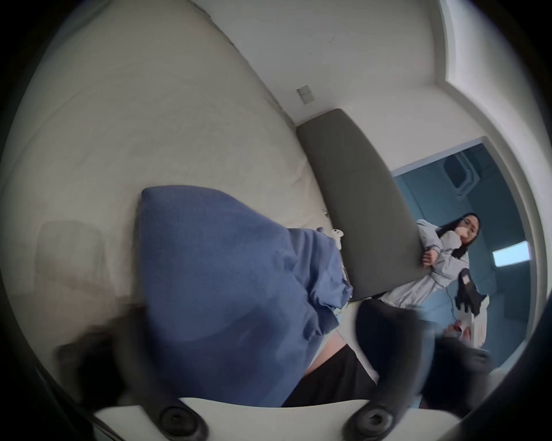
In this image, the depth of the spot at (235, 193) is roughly nine inches.
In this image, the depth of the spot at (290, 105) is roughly forty-seven inches.
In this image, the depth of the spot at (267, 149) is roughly eighteen inches.
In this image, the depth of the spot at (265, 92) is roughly thirty-three inches.
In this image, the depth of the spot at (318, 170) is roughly forty-three inches.
